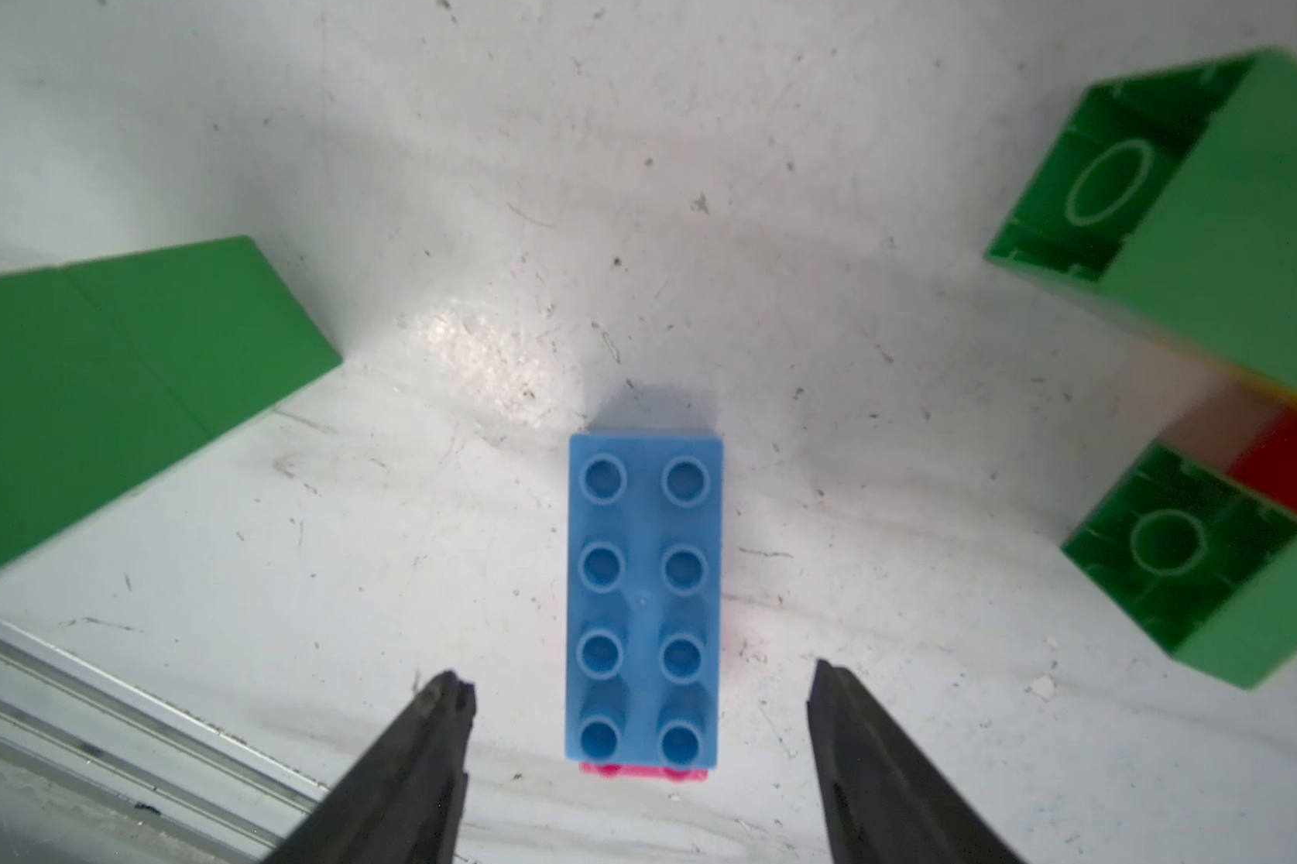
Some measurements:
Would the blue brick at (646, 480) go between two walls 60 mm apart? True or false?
true
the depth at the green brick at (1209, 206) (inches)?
2.9 in
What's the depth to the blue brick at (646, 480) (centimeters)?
10.4 cm
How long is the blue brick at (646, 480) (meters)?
0.065 m
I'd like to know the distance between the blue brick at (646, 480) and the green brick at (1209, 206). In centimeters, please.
9.3 cm
